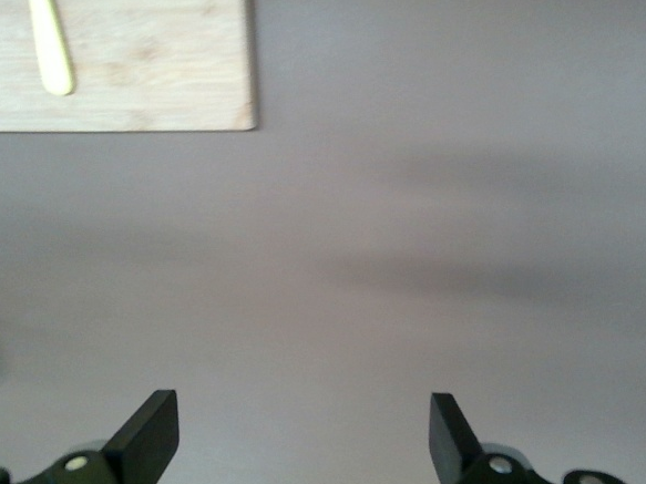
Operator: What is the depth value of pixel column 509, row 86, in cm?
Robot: 34.3 cm.
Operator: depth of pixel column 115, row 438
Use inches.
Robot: 4.7 in from the camera.
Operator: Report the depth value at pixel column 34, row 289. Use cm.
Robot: That's 45.7 cm.
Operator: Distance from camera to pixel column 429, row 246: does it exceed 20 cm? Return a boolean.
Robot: True
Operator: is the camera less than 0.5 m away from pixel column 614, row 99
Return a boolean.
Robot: True
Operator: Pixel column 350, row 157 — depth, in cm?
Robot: Approximately 37.7 cm.
